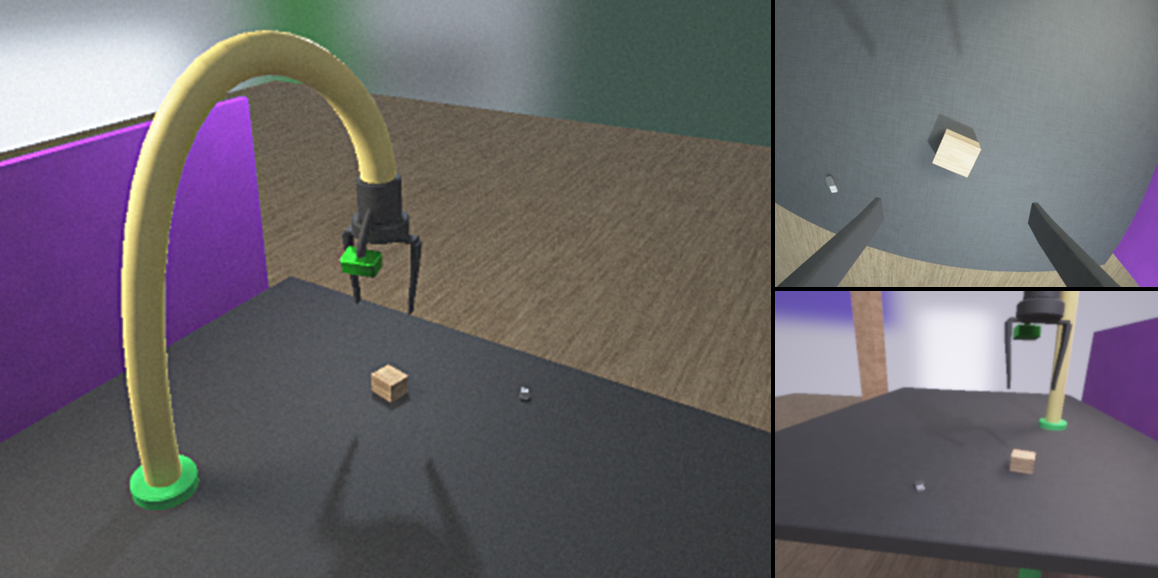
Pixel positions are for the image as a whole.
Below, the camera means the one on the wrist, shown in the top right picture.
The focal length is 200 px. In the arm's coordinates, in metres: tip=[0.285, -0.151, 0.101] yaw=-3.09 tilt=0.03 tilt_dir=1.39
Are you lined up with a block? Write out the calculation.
Block: at (957, 153)
Going straight down, the gripper lands at: (959, 149)
Error right in the image: about -0.002 m
Error up in the image: about -0.005 m
Image right, in the arm's axes = (cos(yaw), sin(yaw)) = (cos(-3.09), sin(-3.09)) = (-0.999, -0.052)
Image up, in the arm's axes = (-sin(yaw), cos(yaw)) = (0.052, -0.999)
Move = error right * image right + error up * image up = -0.002 * (-0.999, -0.052) + (-0.005) * (0.052, -0.999) = (0.002, 0.005) m
Target = tip + move = (0.285, -0.151) + (0.002, 0.005) = (0.287, -0.146) m
Distance to move = sqrt(0.002^2 + 0.005^2) = 0.005 m
Lined up (within 0.02 m)? 0.005 < 0.02, so yes
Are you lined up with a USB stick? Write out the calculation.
USB stick: at (831, 183)
Going straight down, the gripper lands at: (959, 149)
Error right in the image: about -0.209 m
Error up in the image: about -0.079 m
Image right, in the arm's axes = (cos(yaw), sin(yaw)) = (cos(-3.09), sin(-3.09)) = (-0.999, -0.052)
Image up, in the arm's axes = (-sin(yaw), cos(yaw)) = (0.052, -0.999)
Move = error right * image right + error up * image up = -0.209 * (-0.999, -0.052) + (-0.079) * (0.052, -0.999) = (0.205, 0.090) m
Target = tip + move = (0.285, -0.151) + (0.205, 0.090) = (0.490, -0.061) m
Distance to move = sqrt(0.205^2 + 0.090^2) = 0.224 m
Lined up (within 0.02 m)? 0.224 >= 0.02, so no
